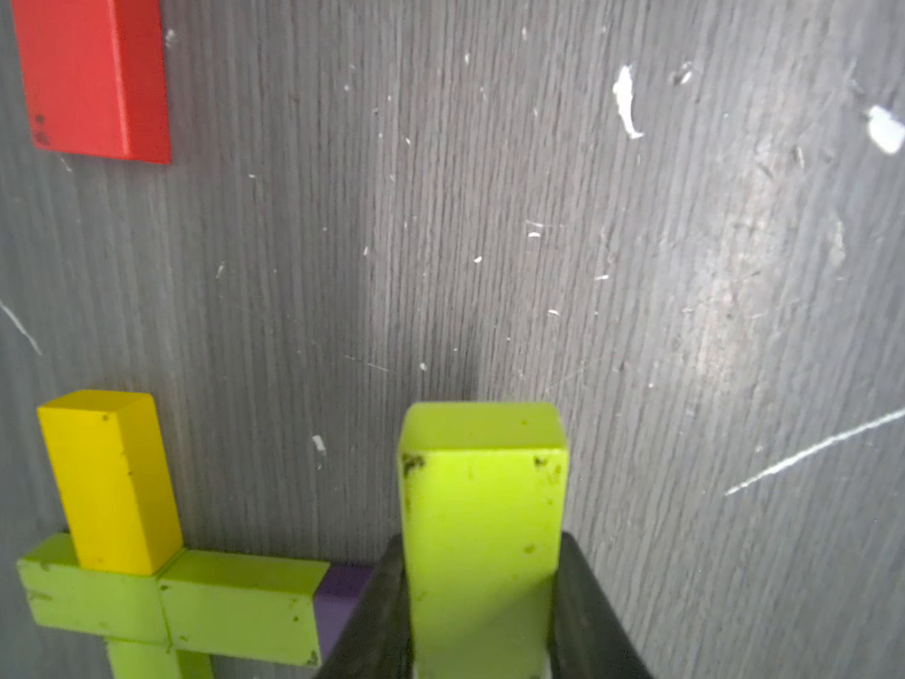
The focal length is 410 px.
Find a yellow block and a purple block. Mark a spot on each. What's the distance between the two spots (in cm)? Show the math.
Yellow block: at (102, 430), depth ≈ 13.3 cm
Purple block: at (344, 582), depth ≈ 14.3 cm
Offset across the image ≈ 9.3 cm
Depth offset = 14.3 − 13.3 = 1.0 cm
Straight-line distance = √(offset across the image² + depth offset²) = √(9.3² + 1.0²) = 9.4 cm
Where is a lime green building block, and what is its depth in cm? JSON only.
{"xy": [162, 678], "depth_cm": 16.0}
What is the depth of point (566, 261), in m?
0.113
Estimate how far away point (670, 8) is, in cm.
9.7
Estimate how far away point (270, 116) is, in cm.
11.5
